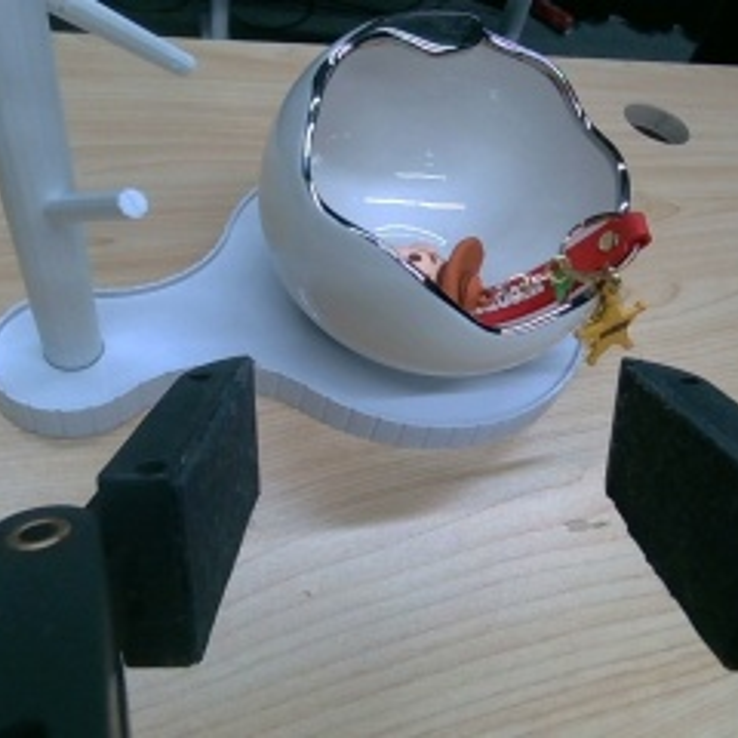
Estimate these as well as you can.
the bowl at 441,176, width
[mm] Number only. 121
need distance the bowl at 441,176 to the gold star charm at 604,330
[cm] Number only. 10.0
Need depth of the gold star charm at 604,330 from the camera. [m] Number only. 0.242
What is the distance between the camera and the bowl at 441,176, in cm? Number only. 29.0
